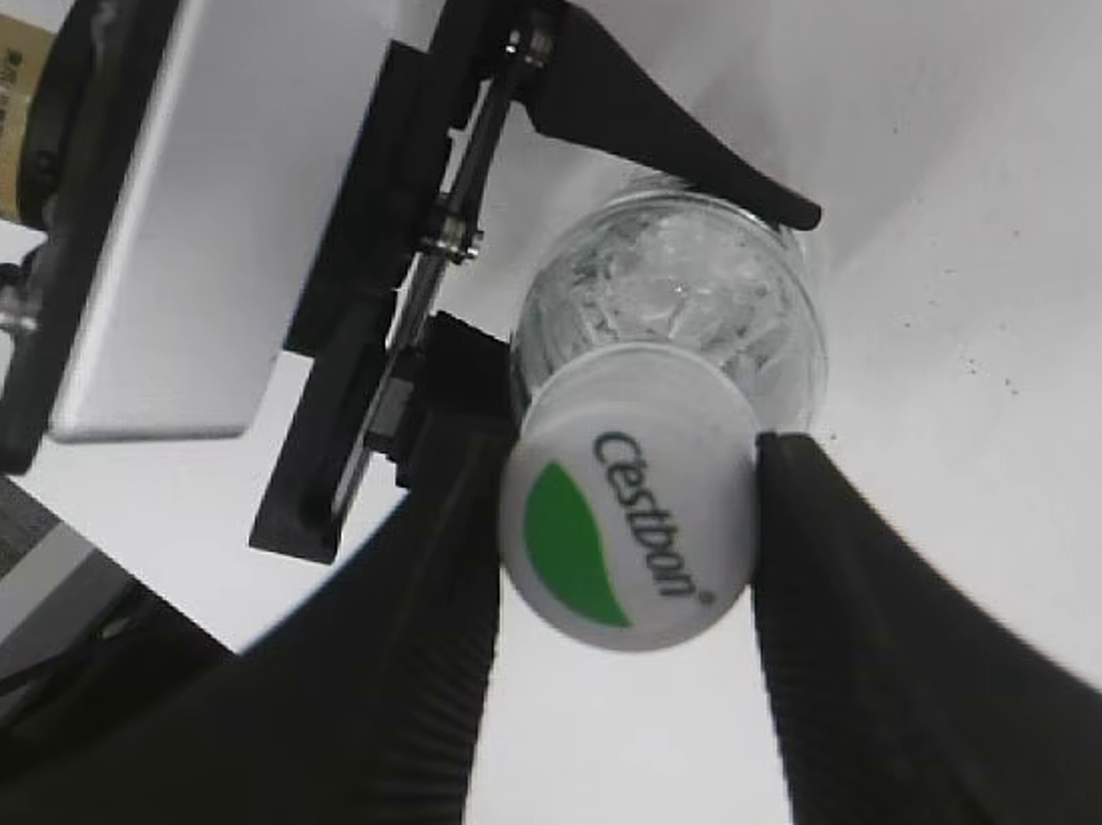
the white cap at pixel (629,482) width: 2.9 centimeters
